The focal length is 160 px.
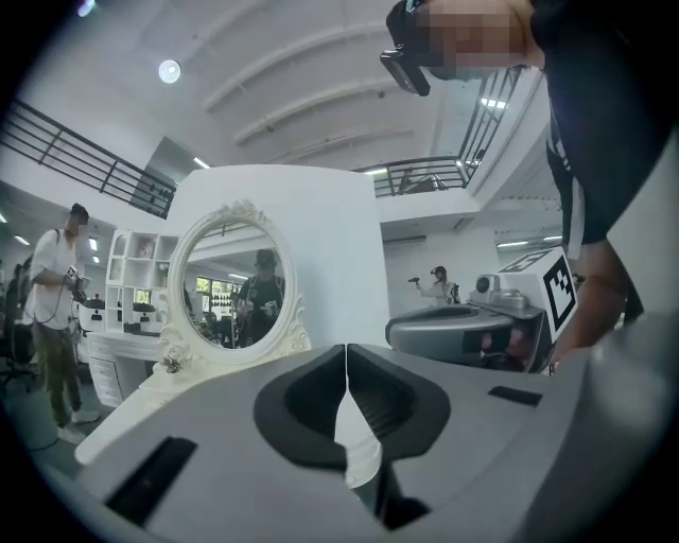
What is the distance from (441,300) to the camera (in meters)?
2.371

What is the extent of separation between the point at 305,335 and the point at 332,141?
525.1cm

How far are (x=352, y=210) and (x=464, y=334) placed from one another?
111.6 centimetres

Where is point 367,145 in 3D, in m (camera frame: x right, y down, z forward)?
(0.800, -3.716, 4.130)

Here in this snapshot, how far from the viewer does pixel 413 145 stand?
149.75 inches

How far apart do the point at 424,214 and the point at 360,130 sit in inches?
139.63

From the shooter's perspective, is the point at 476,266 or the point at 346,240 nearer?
the point at 346,240

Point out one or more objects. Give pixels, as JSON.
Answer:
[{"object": "oval mirror", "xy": [229, 285]}, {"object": "counter", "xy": [123, 408]}]

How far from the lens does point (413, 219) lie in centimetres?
248.7

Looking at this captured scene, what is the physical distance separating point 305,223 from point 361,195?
0.470 metres

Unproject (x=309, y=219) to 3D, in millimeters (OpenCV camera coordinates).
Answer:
(-243, -375, 1177)

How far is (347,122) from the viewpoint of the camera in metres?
3.552

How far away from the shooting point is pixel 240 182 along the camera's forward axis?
1519mm

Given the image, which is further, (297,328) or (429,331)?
(297,328)

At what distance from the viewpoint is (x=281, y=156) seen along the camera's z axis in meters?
4.399

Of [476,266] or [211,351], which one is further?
[476,266]

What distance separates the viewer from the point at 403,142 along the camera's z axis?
387.6cm

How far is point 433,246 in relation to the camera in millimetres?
3259
